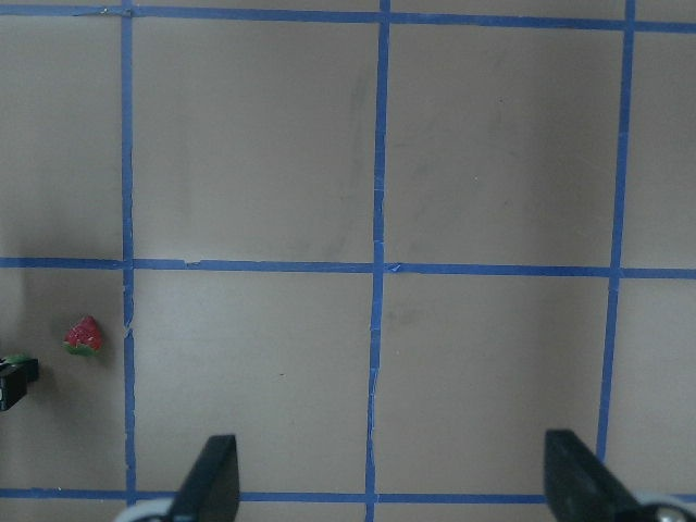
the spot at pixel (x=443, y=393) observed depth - 0.510 m
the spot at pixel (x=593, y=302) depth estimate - 0.506 m
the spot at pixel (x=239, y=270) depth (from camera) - 0.494 m
